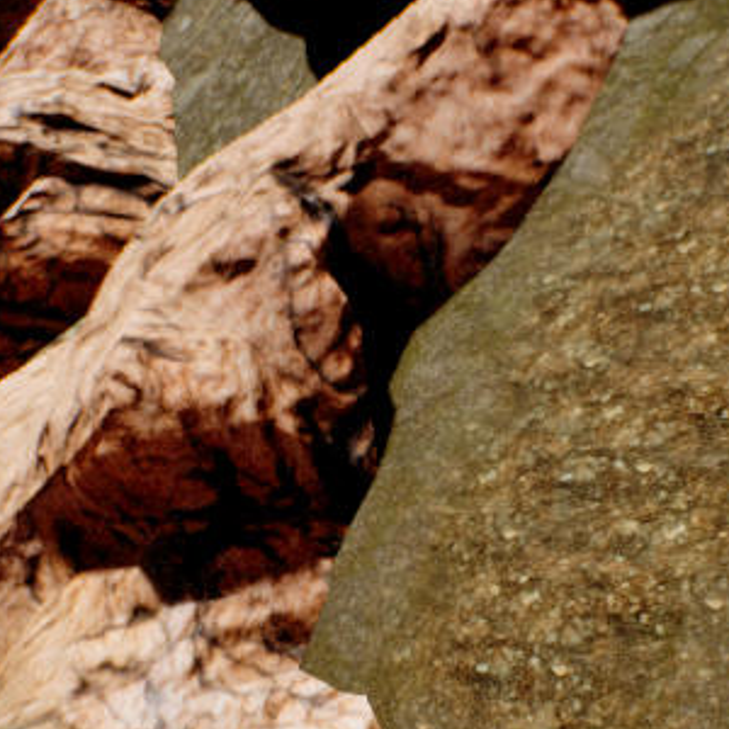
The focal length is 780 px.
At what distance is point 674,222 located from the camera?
12.5 m

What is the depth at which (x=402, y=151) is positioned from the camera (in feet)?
50.0

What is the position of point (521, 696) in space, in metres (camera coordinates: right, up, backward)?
(2.10, -4.42, -9.70)

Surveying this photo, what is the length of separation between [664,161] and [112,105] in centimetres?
1999

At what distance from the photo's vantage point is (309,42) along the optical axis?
952 inches

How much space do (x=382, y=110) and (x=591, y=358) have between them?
6666 millimetres

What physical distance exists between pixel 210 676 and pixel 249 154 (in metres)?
10.3

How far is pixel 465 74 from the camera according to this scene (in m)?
15.6

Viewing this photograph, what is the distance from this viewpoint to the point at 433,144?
1524 cm

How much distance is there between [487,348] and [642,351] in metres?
2.82

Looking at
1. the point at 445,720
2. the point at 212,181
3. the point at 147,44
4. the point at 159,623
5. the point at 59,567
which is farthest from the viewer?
the point at 147,44

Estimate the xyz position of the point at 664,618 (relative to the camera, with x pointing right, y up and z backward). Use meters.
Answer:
(3.79, -3.21, -9.16)

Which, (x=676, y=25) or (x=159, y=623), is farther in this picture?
(x=676, y=25)

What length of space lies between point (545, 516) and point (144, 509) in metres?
6.88

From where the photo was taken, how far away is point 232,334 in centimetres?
1370

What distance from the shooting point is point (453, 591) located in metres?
11.1

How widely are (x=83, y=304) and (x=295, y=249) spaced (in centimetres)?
1031

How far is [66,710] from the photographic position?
38.2 ft

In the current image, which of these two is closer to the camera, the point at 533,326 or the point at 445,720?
the point at 445,720

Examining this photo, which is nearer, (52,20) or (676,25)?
(676,25)

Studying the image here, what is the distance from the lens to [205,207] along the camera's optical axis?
16498mm

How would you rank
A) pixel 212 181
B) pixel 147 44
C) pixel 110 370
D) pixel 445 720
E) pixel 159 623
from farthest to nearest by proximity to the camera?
pixel 147 44 > pixel 212 181 > pixel 110 370 > pixel 159 623 > pixel 445 720

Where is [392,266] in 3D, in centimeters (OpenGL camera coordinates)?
(60, 175, -1500)
